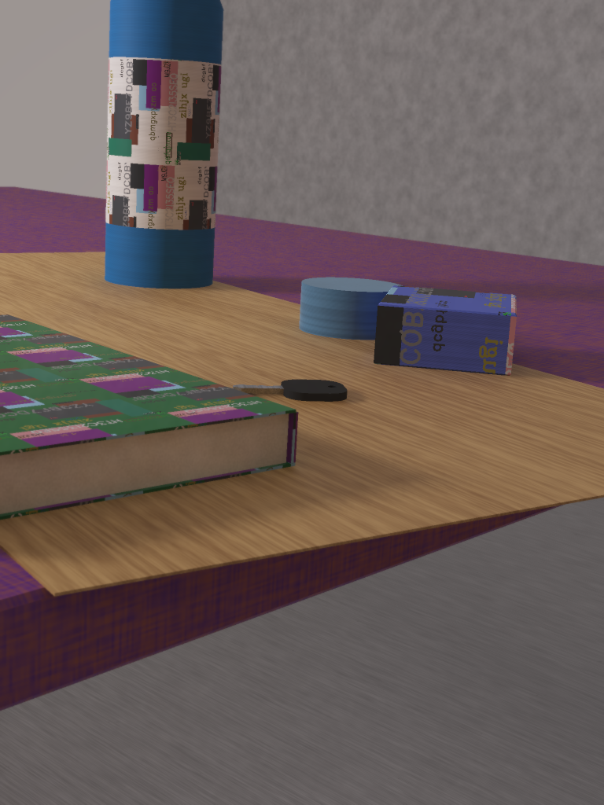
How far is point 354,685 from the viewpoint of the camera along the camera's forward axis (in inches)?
73.28

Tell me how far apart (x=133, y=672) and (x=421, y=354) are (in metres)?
1.382

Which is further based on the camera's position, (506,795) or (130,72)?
(506,795)

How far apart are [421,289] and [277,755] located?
113.4 centimetres

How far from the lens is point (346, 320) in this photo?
0.659 metres

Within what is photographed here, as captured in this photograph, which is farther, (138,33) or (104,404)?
(138,33)

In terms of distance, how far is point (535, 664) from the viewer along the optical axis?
1.970m

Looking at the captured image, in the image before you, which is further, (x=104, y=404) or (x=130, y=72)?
(x=130, y=72)

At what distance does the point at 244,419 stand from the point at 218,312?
342 mm

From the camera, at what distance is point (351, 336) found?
26.03 inches

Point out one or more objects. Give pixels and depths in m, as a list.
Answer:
- box (446, 330): 0.586 m

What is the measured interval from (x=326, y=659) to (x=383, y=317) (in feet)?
4.696

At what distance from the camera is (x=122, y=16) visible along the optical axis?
78.3 cm

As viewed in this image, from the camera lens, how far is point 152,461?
1.228 ft

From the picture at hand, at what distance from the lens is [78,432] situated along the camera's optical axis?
361 mm

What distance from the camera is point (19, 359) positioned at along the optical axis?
1.512 ft

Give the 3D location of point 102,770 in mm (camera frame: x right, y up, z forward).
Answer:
(-262, -485, 1578)

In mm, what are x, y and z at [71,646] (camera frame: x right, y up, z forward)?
(-59, -62, 305)
